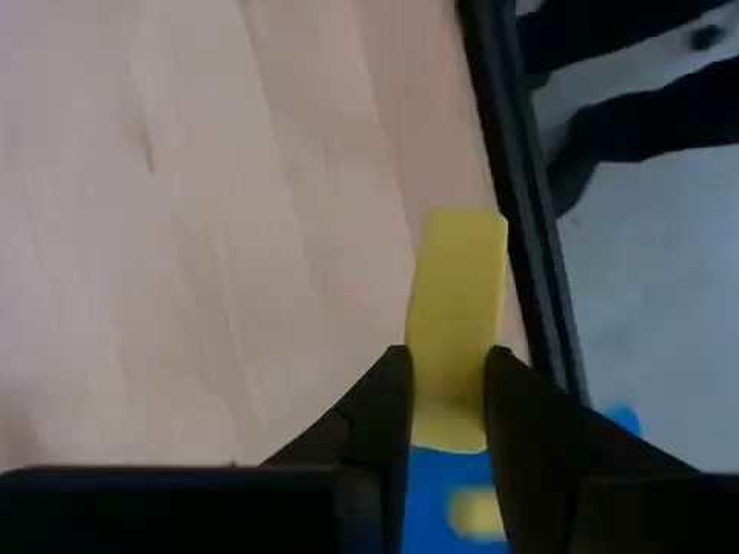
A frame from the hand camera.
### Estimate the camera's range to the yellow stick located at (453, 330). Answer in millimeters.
Approx. 106 mm.

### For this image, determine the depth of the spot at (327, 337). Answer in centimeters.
Approx. 22.2 cm.

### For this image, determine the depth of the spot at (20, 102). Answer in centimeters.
Approx. 18.8 cm.

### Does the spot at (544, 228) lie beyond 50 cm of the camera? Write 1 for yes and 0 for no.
0

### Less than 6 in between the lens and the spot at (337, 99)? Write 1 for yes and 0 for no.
0

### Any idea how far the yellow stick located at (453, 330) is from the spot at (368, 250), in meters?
Approx. 0.124 m.

